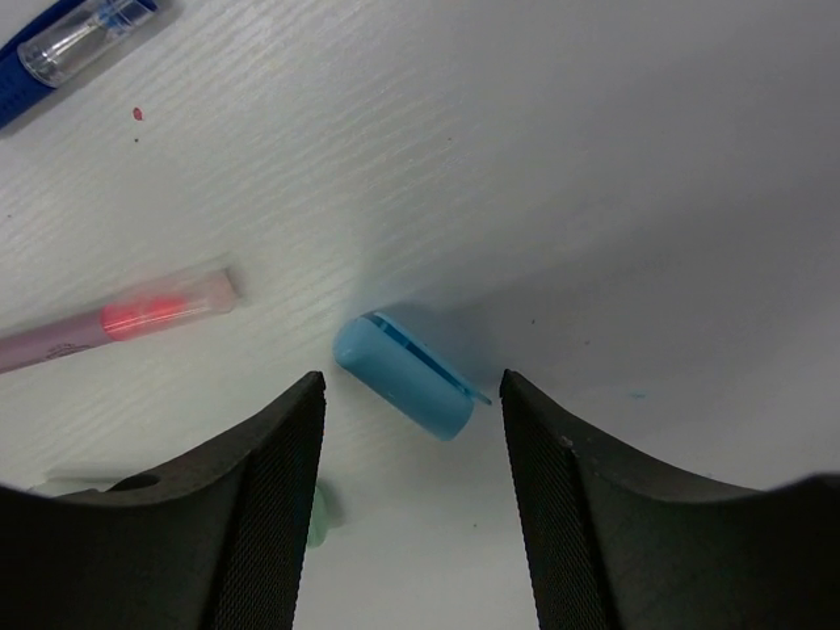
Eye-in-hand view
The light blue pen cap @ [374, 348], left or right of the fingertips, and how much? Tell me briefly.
My estimate is 1.0 centimetres to the left.
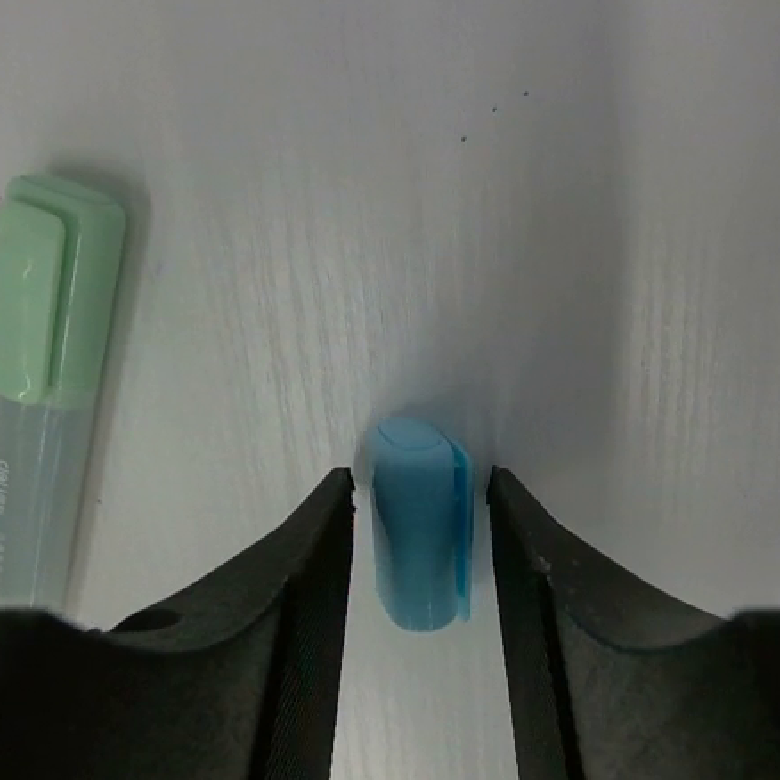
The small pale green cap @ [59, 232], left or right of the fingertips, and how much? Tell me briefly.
My estimate is 6.8 centimetres to the left.
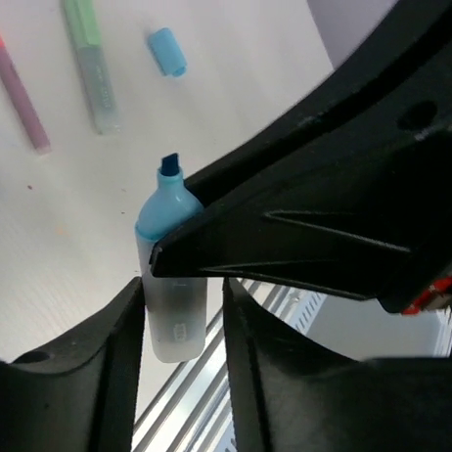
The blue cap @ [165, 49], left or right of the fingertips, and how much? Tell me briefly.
My estimate is 1.7 centimetres to the left.
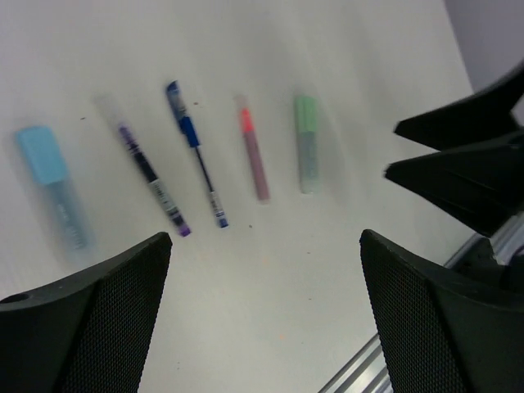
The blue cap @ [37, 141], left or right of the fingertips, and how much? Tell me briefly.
My estimate is 17.4 centimetres to the left.
